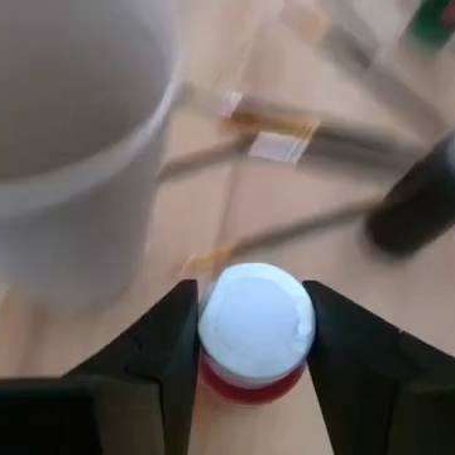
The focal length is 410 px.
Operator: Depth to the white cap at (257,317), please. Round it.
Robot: 0.09 m
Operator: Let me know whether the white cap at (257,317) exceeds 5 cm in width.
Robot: No
